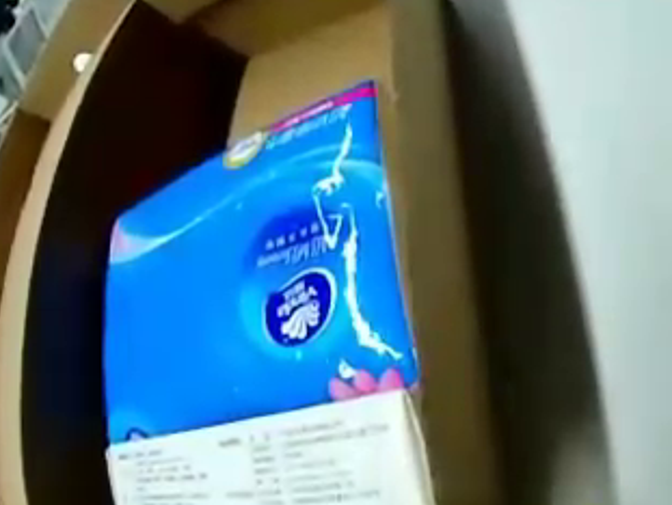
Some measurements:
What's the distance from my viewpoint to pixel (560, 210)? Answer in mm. I'd estimate 155 mm.
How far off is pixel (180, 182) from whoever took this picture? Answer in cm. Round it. 17 cm or so.
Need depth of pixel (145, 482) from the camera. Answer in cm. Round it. 12 cm from the camera.
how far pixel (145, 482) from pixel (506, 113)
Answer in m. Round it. My estimate is 0.19 m.
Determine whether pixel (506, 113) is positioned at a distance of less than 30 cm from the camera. yes
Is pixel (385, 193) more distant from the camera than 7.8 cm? yes
